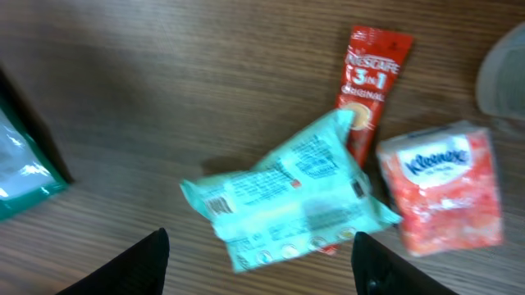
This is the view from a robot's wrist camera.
(1) Is the separation between the packet near <31, 181> and the tool tip below 0.48 metres? True or false?
Solution: true
(2) Exercise: find the lateral displacement from the fingertips to the package near <438, 167>. A rough figure will do.
Solution: 0.10 metres to the right
(3) what is distance of the package near <438, 167> to the camera
A rough figure will do.
Solution: 0.15 metres
